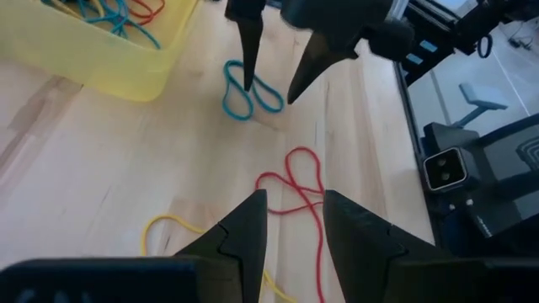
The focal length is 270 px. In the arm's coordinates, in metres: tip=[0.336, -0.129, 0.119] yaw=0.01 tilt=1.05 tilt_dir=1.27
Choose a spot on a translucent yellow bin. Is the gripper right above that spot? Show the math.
Translucent yellow bin: pixel (119, 66)
Going straight down, the gripper lands at: (212, 261)
Error right in the image ≈ -0.094 m
Error up in the image ≈ 0.107 m
Image right, in the arm's axes = (cos(yaw), sin(yaw)) = (cos(0.01), sin(0.01)) = (1.000, 0.010)
Image up, in the arm's axes = (-sin(yaw), cos(yaw)) = (-0.010, 1.000)
Move = error right × image right + error up × image up = -0.094 × (1.000, 0.010) + 0.107 × (-0.010, 1.000) = (-0.095, 0.106) m
Goal = tip + move = (0.336, -0.129) + (-0.095, 0.106) = (0.241, -0.023) m
Distance to move = √((-0.095)² + 0.106²) = 0.142 m
Lined up (within 0.02 m)? 0.142 ≥ 0.02, so no
